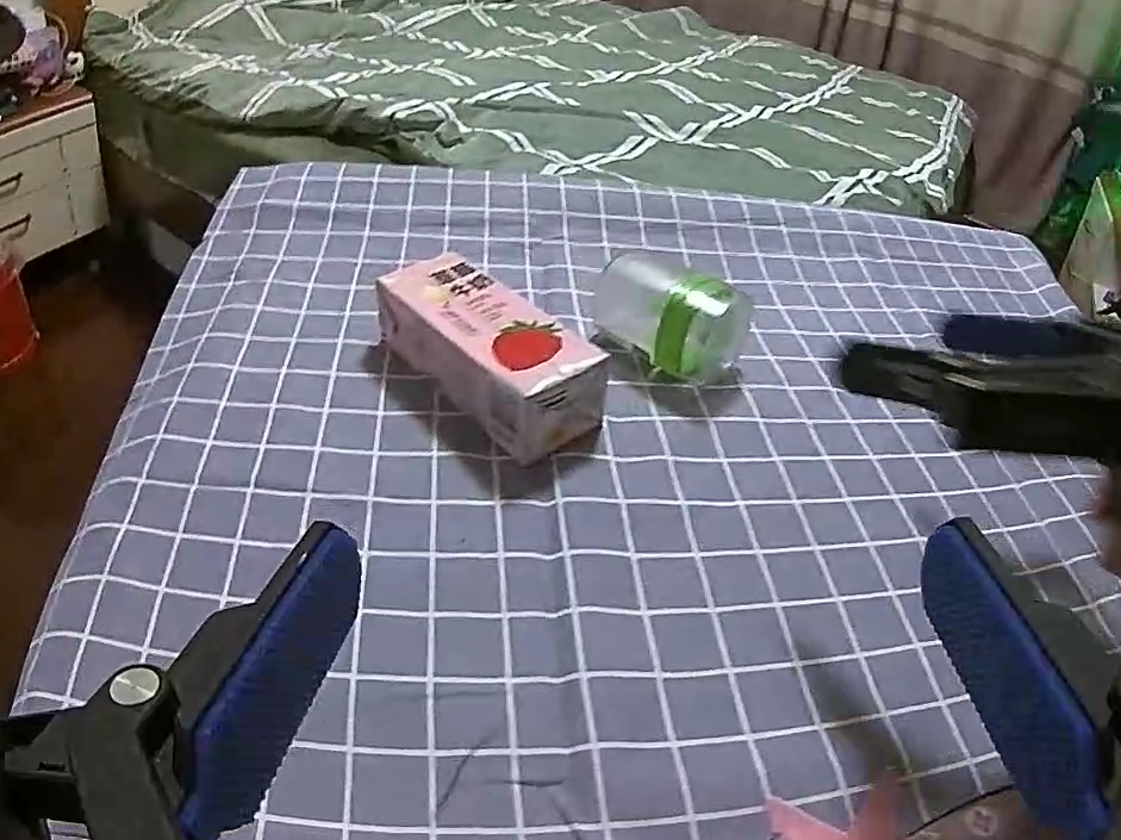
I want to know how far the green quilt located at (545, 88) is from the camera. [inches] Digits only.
54.0
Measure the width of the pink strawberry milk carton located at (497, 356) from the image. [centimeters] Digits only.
5.7
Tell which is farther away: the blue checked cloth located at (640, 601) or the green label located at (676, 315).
green label
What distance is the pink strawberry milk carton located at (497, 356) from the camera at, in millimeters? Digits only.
306
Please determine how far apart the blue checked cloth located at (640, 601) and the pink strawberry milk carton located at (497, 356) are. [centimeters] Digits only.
11.7
